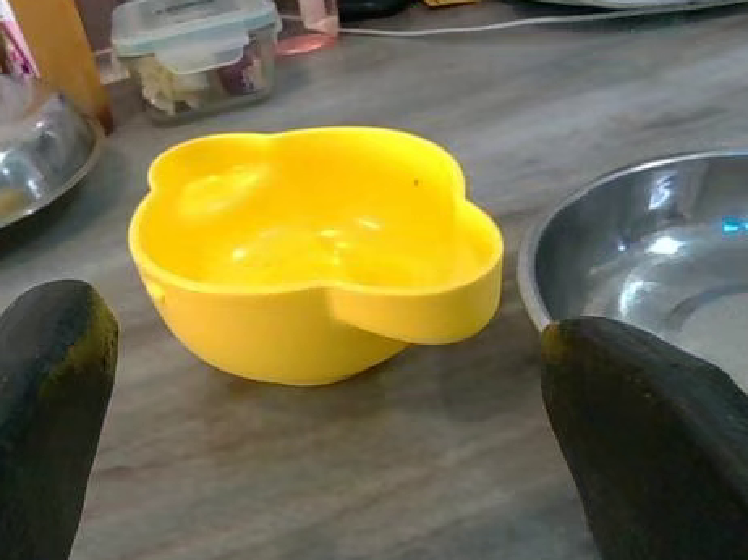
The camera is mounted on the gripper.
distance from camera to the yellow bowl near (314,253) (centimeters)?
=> approx. 25.3 cm
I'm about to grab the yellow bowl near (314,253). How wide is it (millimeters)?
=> approx. 102 mm
